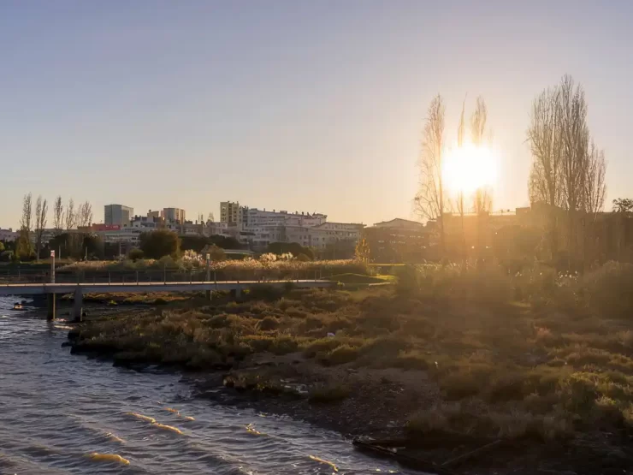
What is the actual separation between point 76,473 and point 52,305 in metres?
30.0

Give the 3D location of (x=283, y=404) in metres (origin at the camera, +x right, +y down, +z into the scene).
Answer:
(-0.83, 4.20, 17.89)

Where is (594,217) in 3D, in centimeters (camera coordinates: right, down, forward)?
(1789, -125, 4683)

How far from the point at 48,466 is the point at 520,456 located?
28.6 ft

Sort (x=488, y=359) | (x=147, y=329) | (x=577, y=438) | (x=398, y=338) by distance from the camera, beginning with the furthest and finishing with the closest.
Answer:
1. (x=147, y=329)
2. (x=398, y=338)
3. (x=488, y=359)
4. (x=577, y=438)

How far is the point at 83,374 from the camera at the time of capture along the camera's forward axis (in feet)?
76.4

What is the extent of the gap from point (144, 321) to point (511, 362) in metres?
19.4

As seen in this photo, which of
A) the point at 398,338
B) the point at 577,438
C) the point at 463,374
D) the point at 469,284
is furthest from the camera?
the point at 469,284

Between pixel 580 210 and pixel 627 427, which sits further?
pixel 580 210

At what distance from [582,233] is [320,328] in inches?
843

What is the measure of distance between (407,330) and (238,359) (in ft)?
22.4

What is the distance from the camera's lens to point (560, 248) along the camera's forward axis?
152 feet

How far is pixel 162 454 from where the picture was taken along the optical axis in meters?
14.1

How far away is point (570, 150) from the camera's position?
4529 centimetres

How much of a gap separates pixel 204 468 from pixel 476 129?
38.6m

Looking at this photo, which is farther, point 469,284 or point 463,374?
point 469,284

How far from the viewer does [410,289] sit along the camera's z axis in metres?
39.9

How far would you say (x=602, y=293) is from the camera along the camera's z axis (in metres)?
31.5

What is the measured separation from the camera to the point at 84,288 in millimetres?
40812

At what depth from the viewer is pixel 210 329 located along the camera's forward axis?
29.8 metres

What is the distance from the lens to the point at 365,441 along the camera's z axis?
14340 millimetres

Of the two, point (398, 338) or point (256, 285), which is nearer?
point (398, 338)

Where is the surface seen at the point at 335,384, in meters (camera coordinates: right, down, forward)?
(0.49, 3.76, 18.24)
